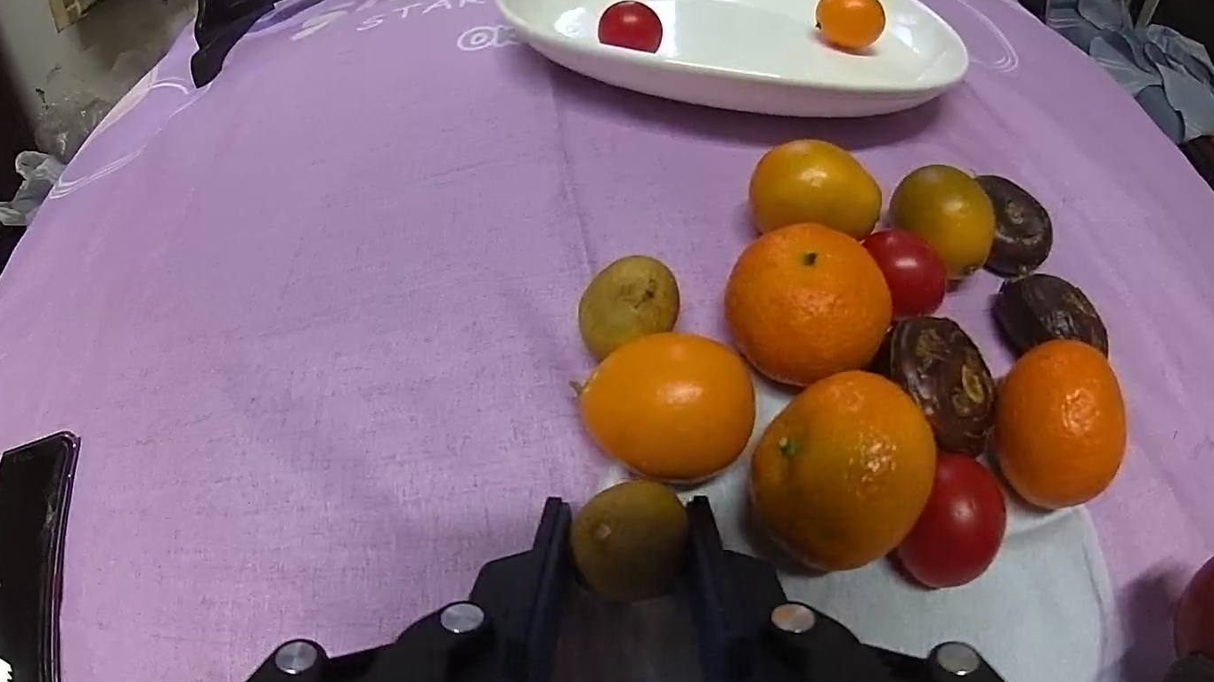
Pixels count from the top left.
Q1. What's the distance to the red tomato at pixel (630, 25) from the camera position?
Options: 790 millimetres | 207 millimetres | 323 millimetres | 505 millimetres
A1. 207 millimetres

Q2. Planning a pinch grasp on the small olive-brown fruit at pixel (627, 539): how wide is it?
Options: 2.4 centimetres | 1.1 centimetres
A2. 2.4 centimetres

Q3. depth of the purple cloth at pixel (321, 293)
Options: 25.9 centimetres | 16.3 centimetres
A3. 16.3 centimetres

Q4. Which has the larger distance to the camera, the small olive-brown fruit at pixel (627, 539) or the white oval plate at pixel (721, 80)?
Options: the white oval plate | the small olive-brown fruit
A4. the white oval plate

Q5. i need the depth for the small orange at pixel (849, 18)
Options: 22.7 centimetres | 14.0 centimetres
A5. 22.7 centimetres

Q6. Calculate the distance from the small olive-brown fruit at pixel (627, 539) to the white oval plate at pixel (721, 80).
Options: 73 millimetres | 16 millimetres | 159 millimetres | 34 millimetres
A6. 159 millimetres

